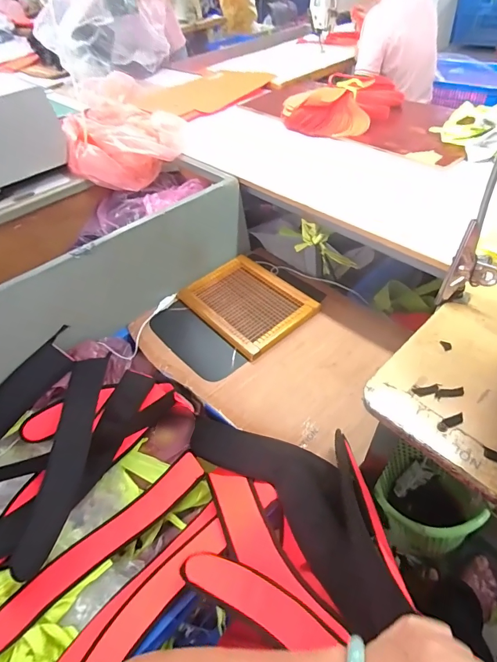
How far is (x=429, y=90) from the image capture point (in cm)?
144.7

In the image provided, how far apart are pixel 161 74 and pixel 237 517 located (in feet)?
6.288

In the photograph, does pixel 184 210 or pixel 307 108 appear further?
pixel 307 108

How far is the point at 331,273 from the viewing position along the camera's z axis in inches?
40.46

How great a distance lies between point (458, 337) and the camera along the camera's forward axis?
1.772 feet

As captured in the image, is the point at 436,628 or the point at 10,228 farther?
the point at 10,228

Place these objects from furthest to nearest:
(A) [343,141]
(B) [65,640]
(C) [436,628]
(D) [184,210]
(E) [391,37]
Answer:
(E) [391,37], (A) [343,141], (D) [184,210], (B) [65,640], (C) [436,628]

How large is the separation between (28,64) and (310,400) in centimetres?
261.9

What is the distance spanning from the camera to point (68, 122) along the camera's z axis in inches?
45.49

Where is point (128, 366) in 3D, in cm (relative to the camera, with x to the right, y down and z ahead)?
(-29.2, 8.7, 95.0)

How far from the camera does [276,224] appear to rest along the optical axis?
1274mm

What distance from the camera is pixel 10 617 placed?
2.189 ft

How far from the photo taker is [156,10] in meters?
1.710

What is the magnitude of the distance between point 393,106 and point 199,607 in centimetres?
138.3

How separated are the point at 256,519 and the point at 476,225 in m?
0.591

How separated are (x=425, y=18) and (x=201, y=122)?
3.000 ft

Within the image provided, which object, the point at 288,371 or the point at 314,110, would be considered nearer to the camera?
the point at 288,371

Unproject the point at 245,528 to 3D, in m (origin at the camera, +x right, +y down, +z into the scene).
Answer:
(-0.001, 0.334, 0.637)

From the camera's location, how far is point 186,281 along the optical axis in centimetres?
104.1

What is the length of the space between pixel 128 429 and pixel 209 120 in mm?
1018

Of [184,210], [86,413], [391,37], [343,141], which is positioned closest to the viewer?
[86,413]

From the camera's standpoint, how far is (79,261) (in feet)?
2.814

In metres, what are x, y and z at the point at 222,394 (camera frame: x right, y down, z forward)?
(-0.053, 0.140, 0.831)
